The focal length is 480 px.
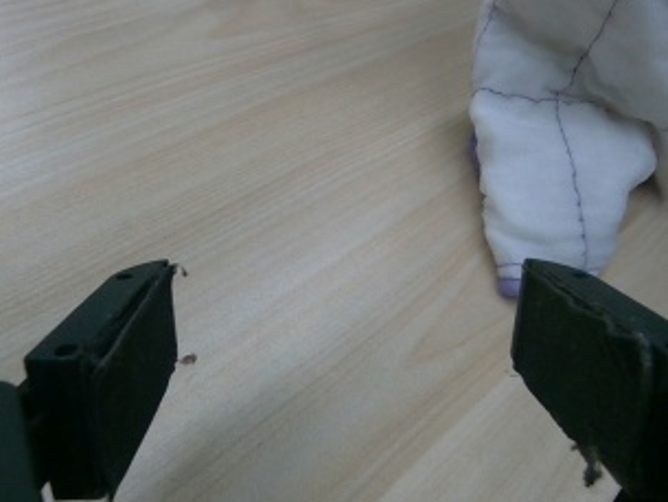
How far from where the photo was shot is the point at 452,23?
0.936ft

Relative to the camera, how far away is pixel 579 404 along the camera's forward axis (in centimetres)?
7.8

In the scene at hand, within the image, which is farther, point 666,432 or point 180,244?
point 180,244

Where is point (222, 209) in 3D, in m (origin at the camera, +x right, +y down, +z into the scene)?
(-0.040, -0.015, 0.170)

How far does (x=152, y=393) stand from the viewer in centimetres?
8.3

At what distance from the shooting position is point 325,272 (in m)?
0.164

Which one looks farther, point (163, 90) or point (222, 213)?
point (163, 90)

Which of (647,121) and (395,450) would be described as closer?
(395,450)

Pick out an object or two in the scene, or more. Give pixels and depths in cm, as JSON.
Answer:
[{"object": "cloth", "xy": [568, 143], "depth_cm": 18.0}]

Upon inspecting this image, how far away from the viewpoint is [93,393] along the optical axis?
6.2 cm

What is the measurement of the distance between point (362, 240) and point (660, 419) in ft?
0.390

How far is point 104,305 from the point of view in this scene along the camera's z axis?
75mm

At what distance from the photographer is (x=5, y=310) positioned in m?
0.132

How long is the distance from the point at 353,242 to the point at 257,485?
0.286 ft

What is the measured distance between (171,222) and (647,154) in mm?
177

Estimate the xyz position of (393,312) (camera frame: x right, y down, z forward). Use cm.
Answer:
(2.0, 2.1, 16.1)

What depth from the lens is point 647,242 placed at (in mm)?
208
